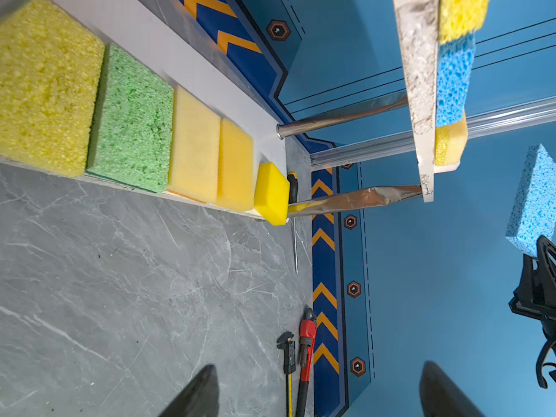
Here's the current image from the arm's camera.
- Sweeping the yellow sponge located at 17,98 farther from the green sponge located at 130,146: fingers go on which side of the yellow sponge located at 17,98, right or left, in the camera view?
A: left B: right
- B
- Suppose the bright yellow block located at 236,184 was accidentally set down in the yellow sponge located at 17,98's spot. To return it, should it go right or left in this view?
A: left B: right
- B
- When pixel columns are numbered from the right, which object has the smaller column index, the bright yellow block located at 236,184 or the green sponge located at 130,146?
A: the green sponge B: the bright yellow block
- B
